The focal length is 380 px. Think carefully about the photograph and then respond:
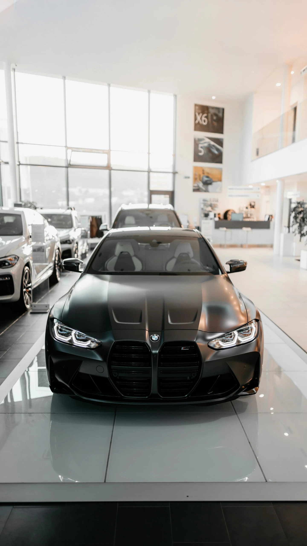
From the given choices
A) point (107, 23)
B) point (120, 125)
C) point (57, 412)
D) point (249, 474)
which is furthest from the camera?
point (120, 125)

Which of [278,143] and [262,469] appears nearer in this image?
[262,469]

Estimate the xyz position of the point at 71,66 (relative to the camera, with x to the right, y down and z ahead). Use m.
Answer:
(-3.06, -7.72, 14.24)

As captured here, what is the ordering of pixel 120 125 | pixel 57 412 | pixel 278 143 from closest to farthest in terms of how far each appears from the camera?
pixel 57 412 < pixel 278 143 < pixel 120 125

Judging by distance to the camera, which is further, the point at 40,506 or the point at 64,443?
the point at 64,443

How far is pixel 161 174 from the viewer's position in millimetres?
18766

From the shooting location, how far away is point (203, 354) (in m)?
2.28

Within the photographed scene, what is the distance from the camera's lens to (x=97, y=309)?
257 centimetres

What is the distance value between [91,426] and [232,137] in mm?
19159

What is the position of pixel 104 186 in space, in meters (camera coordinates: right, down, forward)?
(-2.29, -4.06, 17.78)

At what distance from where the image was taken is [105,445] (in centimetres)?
227

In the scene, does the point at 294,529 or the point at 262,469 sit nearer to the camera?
the point at 294,529

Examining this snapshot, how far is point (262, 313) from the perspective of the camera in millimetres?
5395

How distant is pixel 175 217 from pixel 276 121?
8214 mm

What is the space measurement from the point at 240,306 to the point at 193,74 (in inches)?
571

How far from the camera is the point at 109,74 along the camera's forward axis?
15055 mm

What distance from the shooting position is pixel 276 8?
9.33m

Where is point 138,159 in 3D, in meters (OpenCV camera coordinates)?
(-0.73, -5.45, 18.22)

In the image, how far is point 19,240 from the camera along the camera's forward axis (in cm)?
514

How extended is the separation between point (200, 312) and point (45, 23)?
1128 cm

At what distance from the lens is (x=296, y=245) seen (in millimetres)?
12742

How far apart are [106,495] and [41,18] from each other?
38.8ft

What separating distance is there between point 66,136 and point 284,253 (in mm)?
10552
